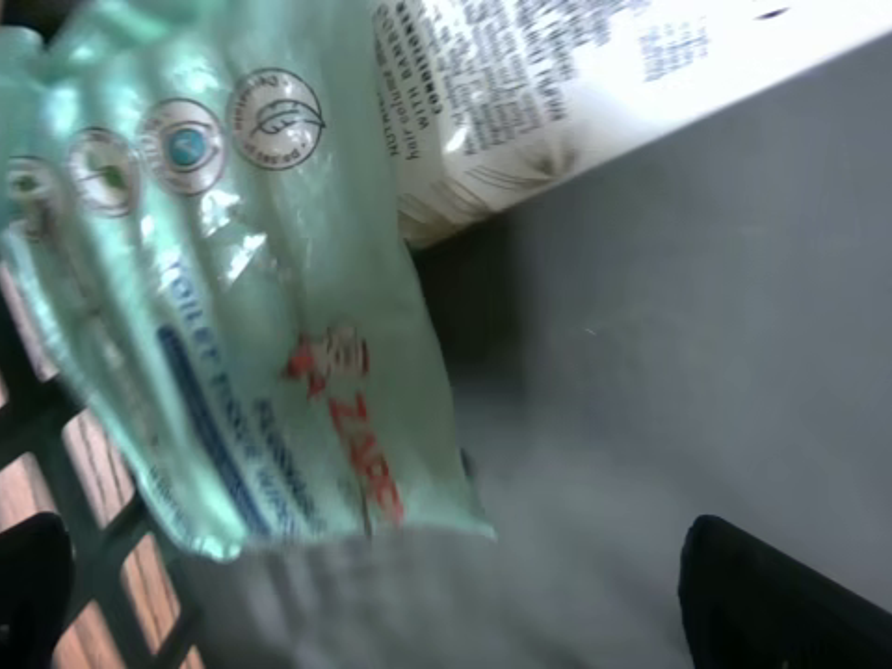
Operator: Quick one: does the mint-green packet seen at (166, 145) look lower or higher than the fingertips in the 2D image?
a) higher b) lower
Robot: a
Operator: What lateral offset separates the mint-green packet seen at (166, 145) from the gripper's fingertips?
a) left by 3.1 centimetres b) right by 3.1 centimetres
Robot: a
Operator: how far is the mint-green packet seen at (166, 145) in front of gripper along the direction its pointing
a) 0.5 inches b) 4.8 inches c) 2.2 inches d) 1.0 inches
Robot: d
